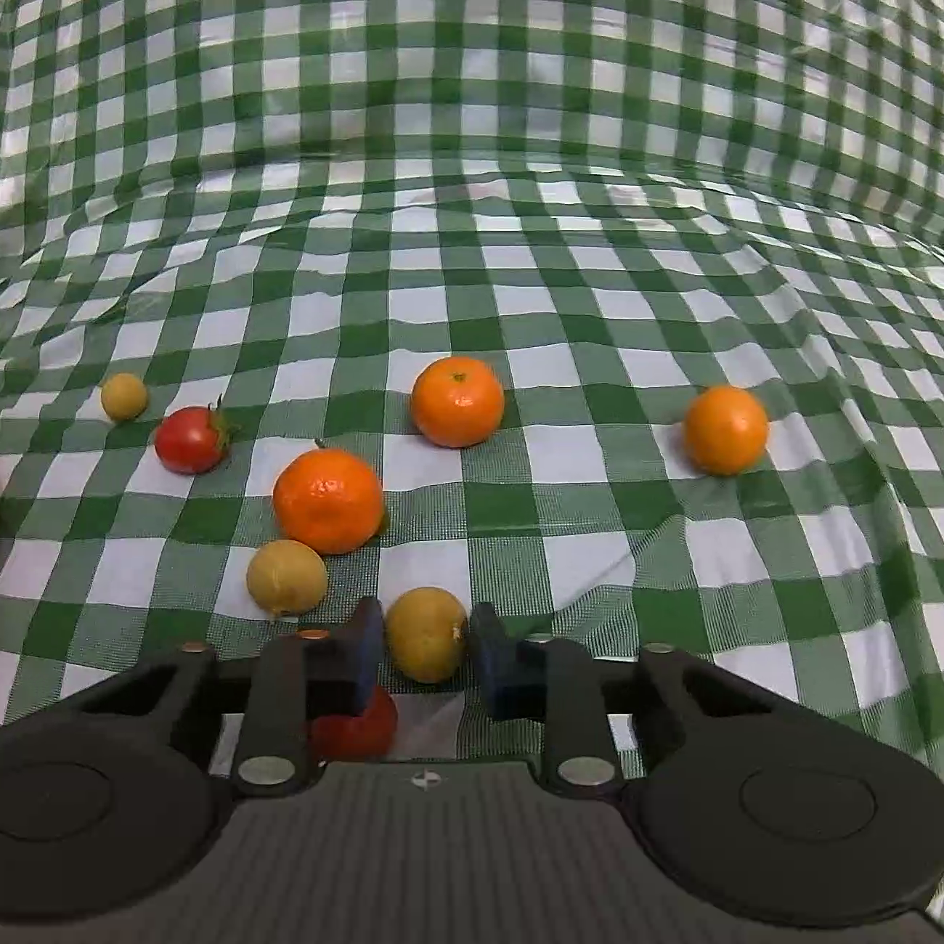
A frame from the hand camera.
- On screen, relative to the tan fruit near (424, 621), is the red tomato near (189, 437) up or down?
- up
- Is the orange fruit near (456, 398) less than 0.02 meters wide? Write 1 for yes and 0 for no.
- 0
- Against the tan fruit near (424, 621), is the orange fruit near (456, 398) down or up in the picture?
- up
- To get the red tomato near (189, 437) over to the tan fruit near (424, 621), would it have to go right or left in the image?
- right
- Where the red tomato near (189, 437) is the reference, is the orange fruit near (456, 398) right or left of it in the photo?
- right
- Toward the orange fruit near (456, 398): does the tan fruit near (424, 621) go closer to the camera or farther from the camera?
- farther
